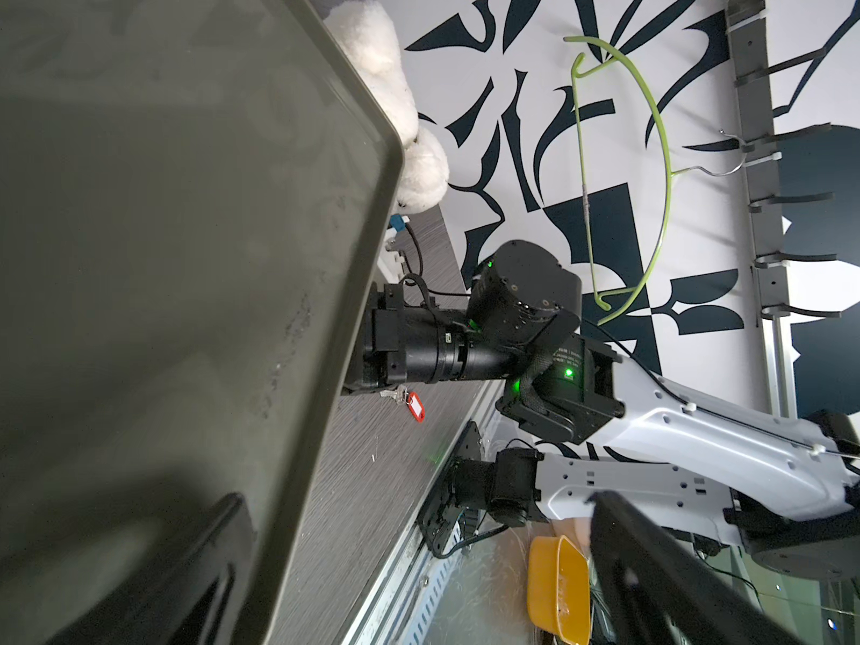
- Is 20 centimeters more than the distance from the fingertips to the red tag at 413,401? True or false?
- false
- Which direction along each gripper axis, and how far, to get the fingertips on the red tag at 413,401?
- left by 0.1 centimeters, down by 25.2 centimeters, forward by 34.0 centimeters
